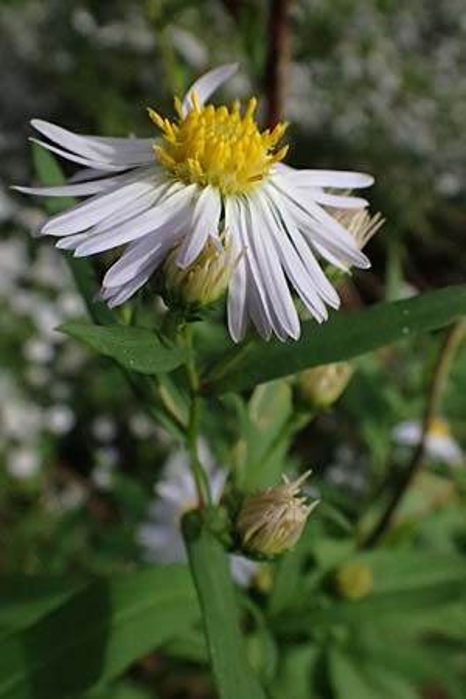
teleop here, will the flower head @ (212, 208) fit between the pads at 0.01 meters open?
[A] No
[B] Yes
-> [A] No
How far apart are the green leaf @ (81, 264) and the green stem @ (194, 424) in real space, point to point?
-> 0.015 meters
